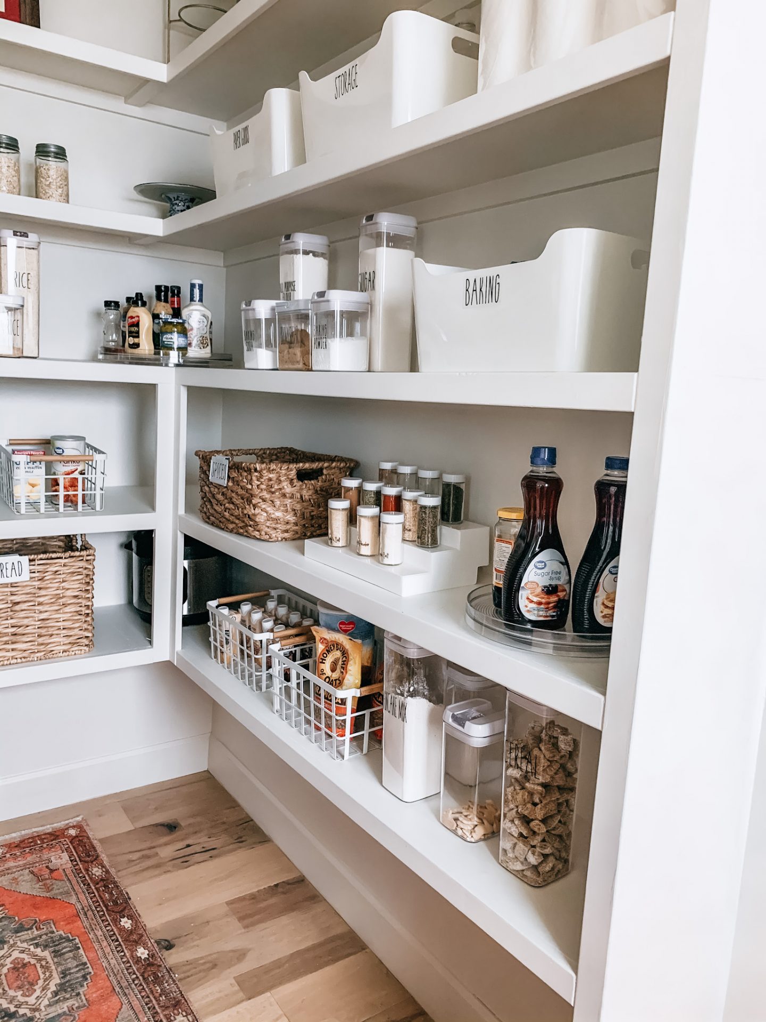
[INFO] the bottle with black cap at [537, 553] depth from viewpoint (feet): 5
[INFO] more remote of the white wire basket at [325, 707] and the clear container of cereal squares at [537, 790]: white wire basket
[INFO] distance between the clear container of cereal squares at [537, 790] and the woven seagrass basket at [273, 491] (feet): 3
